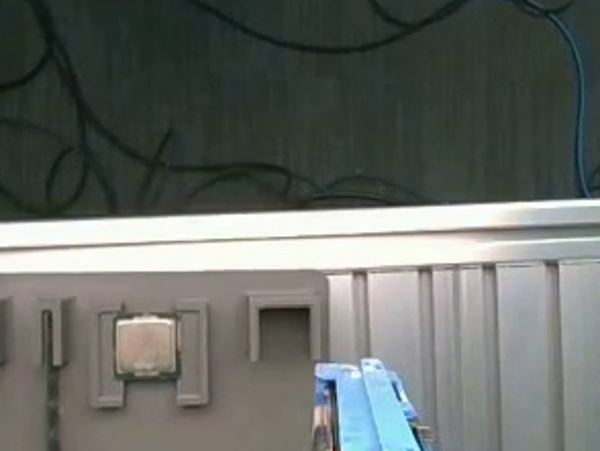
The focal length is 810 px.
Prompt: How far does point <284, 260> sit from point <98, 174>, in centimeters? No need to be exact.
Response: roughly 88 centimeters

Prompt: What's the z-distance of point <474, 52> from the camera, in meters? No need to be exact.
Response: roughly 1.34 meters

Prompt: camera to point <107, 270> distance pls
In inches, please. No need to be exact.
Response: roughly 19 inches

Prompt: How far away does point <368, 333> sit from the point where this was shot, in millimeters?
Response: roughly 482 millimeters

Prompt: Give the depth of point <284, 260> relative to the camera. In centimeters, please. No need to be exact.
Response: roughly 48 centimeters

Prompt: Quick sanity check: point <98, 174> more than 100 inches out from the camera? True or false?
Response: false

